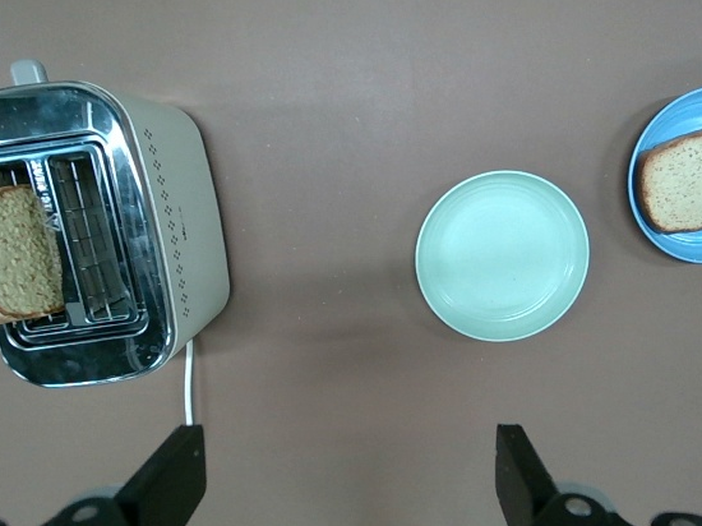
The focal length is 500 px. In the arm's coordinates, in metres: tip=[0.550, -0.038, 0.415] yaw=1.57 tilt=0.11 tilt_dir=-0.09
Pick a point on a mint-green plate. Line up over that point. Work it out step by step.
Mint-green plate: pixel (502, 248)
Spot straight below the gripper: (377, 230)
Offset right in the image ≈ 0.146 m
Offset up in the image ≈ -0.023 m
Image right, in the arm's axes = (cos(yaw), sin(yaw)) = (cos(1.57), sin(1.57)) = (0.001, 1.000)
Image up, in the arm's axes = (-sin(yaw), cos(yaw)) = (-1.000, 0.001)
Move = offset right × image right + offset up × image up = 0.146 × (0.001, 1.000) + (-0.023) × (-1.000, 0.001) = (0.023, 0.146) m
New position = tip + move = (0.550, -0.038) + (0.023, 0.146) = (0.573, 0.108) m
Length of the move = √(0.023² + 0.146²) = 0.148 m
Lined up already (within 0.02 m)? 0.148 ≥ 0.02, so no
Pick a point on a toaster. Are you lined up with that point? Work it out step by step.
Toaster: pixel (114, 162)
Spot straight below the gripper: (377, 230)
Offset right in the image ≈ -0.202 m
Offset up in the image ≈ 0.088 m
Image right, in the arm's axes = (cos(yaw), sin(yaw)) = (cos(1.57), sin(1.57)) = (0.001, 1.000)
Image up, in the arm's axes = (-sin(yaw), cos(yaw)) = (-1.000, 0.001)
Move = offset right × image right + offset up × image up = -0.202 × (0.001, 1.000) + 0.088 × (-1.000, 0.001) = (-0.088, -0.202) m
New position = tip + move = (0.550, -0.038) + (-0.088, -0.202) = (0.462, -0.240) m
Length of the move = √((-0.088)² + (-0.202)²) = 0.220 m
Lined up (within 0.02 m)? 0.220 ≥ 0.02, so no
